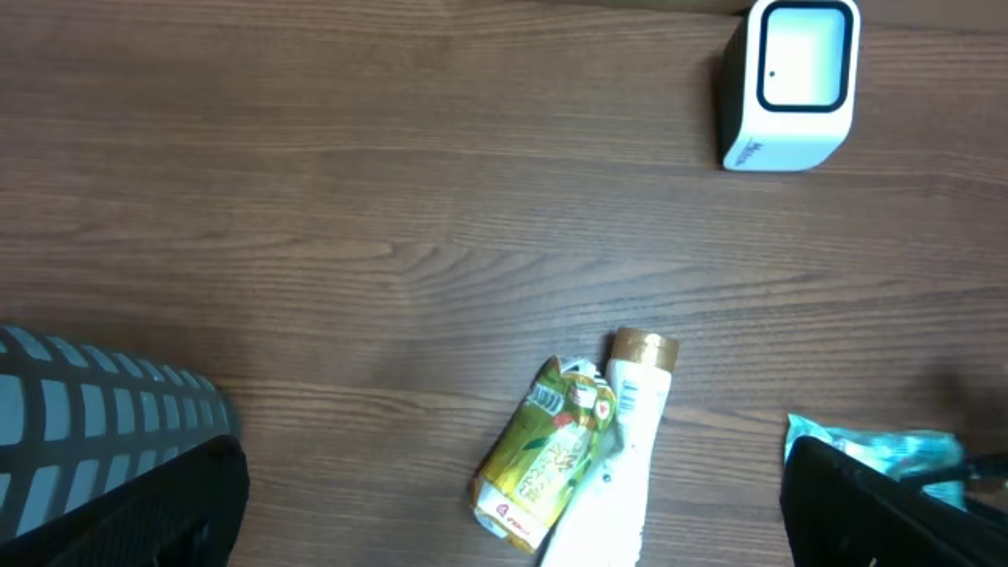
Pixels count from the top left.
**Question:** The packet near 529,474 to the gold cap near 641,347, how far, in m? Format: JSON
**Answer:** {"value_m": 0.122}

**Question:** How long is the packet near 529,474 at its longest point, in m? Format: JSON
**Answer:** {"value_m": 0.137}

**Question:** Is the packet near 529,474 more than 0.2 metres in width? Format: JSON
**Answer:** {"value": false}

